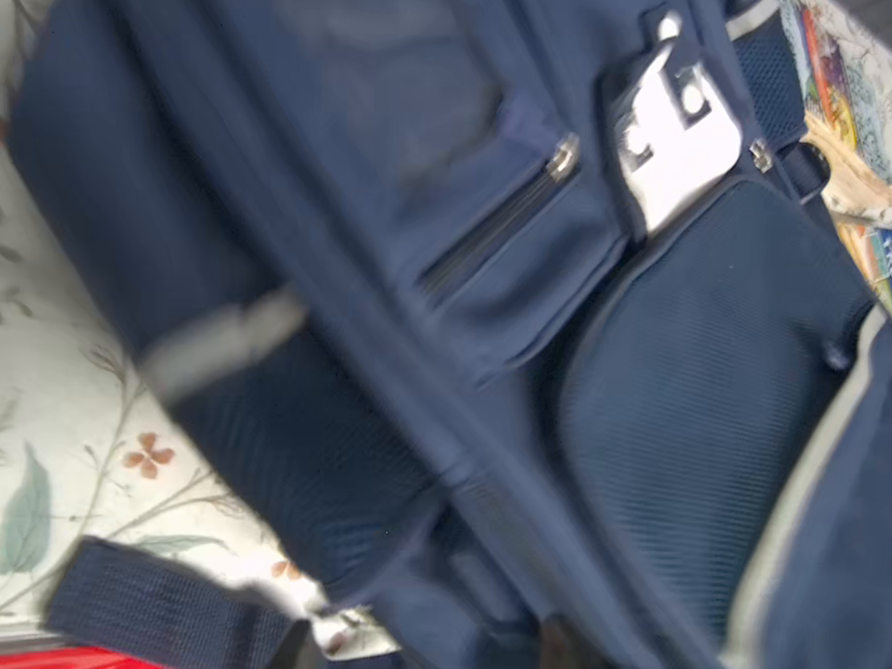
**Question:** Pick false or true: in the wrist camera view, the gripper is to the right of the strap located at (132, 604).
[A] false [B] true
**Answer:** [B] true

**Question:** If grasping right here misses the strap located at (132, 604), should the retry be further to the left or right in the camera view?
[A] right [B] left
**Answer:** [B] left

